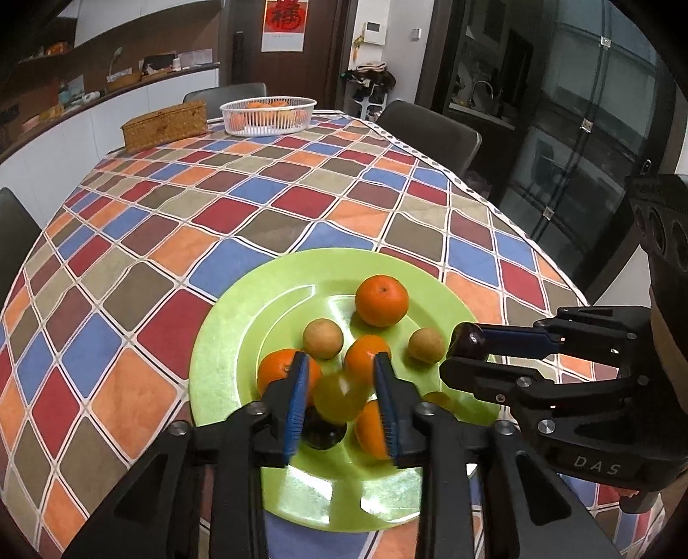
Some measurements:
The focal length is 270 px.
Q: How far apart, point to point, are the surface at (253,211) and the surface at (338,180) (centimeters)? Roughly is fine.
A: 15
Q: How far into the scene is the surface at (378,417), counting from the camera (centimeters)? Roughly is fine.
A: 13
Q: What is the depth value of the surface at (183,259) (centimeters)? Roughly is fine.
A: 24
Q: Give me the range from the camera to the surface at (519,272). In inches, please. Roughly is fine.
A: 11
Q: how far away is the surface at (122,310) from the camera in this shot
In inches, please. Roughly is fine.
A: 7
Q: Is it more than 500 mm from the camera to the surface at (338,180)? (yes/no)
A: no
